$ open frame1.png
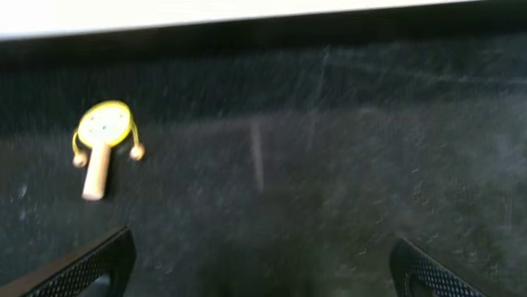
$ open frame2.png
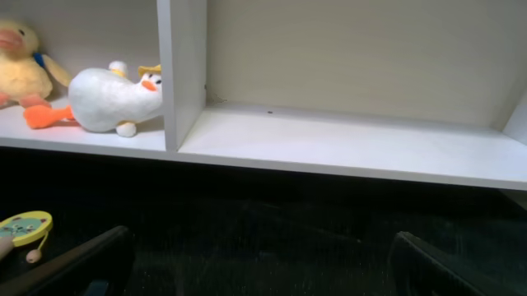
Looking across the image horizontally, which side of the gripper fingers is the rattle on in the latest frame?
Left
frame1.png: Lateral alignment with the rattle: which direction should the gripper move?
Left
